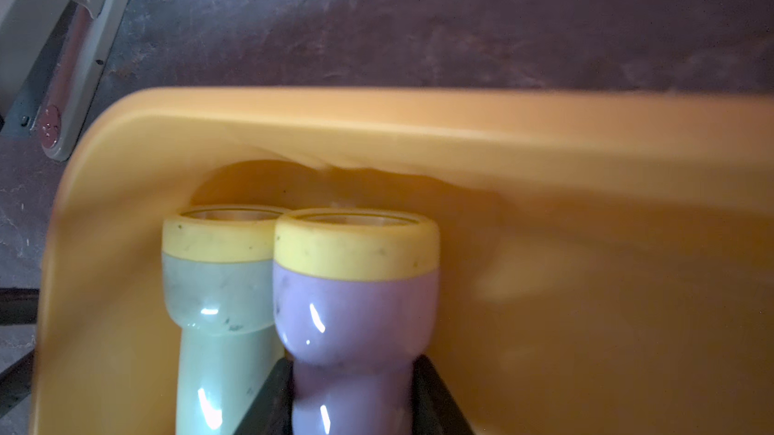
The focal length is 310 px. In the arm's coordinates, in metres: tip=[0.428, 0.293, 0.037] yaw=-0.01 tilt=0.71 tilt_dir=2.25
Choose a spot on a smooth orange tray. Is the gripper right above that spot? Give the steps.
Smooth orange tray: at (665, 281)
Spot straight below the gripper: (348, 379)
Error right in the image ≈ 0.078 m
Error up in the image ≈ 0.032 m
Image right, in the arm's axes = (cos(yaw), sin(yaw)) = (cos(-0.01), sin(-0.01)) = (1.000, -0.010)
Image up, in the arm's axes = (-sin(yaw), cos(yaw)) = (0.010, 1.000)
Move = error right × image right + error up × image up = 0.078 × (1.000, -0.010) + 0.032 × (0.010, 1.000) = (0.078, 0.031) m
Goal = tip + move = (0.428, 0.293) + (0.078, 0.031) = (0.506, 0.324) m
Length of the move = √(0.078² + 0.031²) = 0.084 m
Lined up (within 0.02 m)? 0.084 ≥ 0.02, so no
